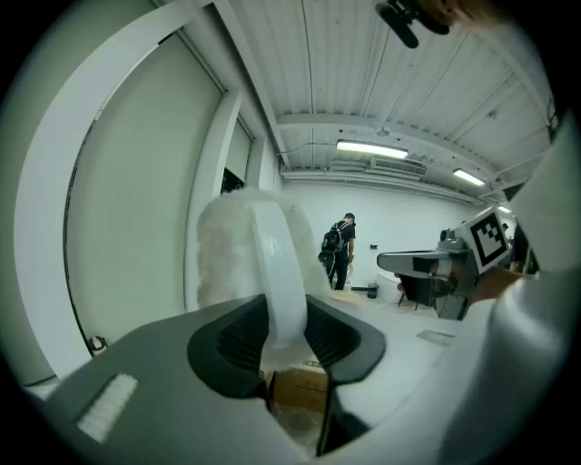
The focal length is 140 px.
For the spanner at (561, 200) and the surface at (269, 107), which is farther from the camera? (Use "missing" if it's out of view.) missing
Point to the curved white handle, then give the depth in meters. (Use "missing" if it's out of view.) (277, 272), 0.09 meters
What's the distance to the surface at (409, 237) from the camera position? I need it in meters. About 2.78 meters.
